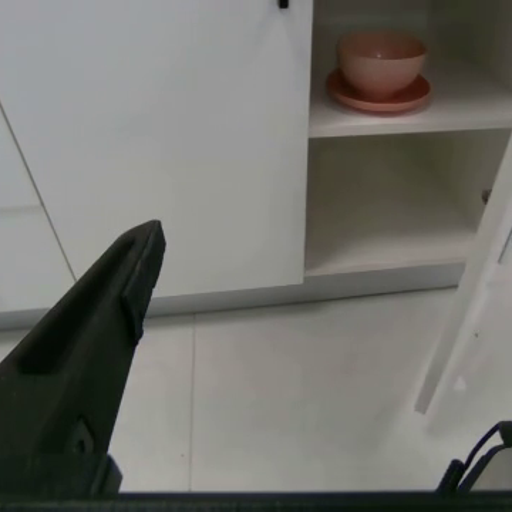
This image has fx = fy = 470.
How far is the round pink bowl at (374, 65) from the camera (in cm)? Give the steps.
Physical span ≈ 12.4 cm
Endpoints: (340, 65), (421, 65)
Span in the image = 421 - 340 = 81 px
Distance = focal length * physical span / span in the image = 470 * 12.4 / 81 = 72.0 cm
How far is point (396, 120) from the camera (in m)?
0.715
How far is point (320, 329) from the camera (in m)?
0.917
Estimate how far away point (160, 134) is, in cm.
63.5
